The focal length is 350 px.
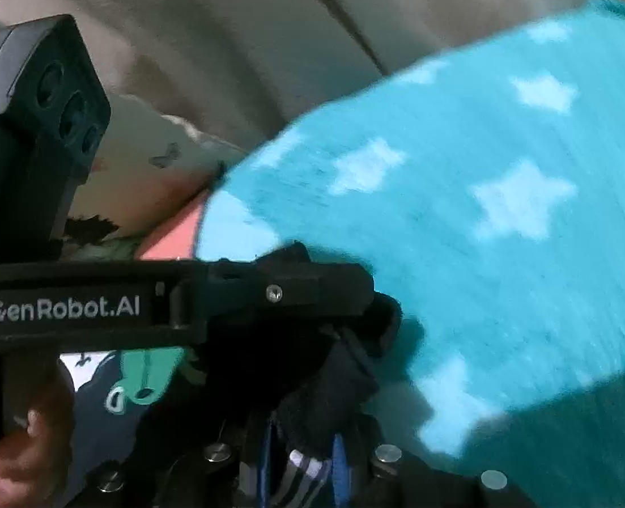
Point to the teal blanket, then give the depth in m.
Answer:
[555, 255], 0.125 m

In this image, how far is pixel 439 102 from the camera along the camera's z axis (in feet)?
0.74

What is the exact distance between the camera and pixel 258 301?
9.6 cm

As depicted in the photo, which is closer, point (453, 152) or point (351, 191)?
point (453, 152)

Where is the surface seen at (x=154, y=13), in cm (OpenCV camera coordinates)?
(-13.6, -22.2, 23.4)

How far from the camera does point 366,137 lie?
248 mm

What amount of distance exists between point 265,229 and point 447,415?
0.18 m

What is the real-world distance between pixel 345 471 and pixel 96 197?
0.34m

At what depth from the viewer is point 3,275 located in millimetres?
44

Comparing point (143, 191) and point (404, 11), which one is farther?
point (143, 191)

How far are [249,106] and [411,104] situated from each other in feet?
0.54

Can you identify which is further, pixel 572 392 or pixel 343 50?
pixel 343 50

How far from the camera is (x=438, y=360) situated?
13.0 centimetres

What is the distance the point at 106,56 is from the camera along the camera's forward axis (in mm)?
257

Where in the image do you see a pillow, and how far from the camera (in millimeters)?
[165, 142], 301 millimeters

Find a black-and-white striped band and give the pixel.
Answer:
[300,481]

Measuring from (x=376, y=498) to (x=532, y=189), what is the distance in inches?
6.22

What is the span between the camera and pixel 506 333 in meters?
0.12

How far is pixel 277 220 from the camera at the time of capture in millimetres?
253

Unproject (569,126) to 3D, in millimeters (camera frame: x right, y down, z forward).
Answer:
(153, -81, 156)
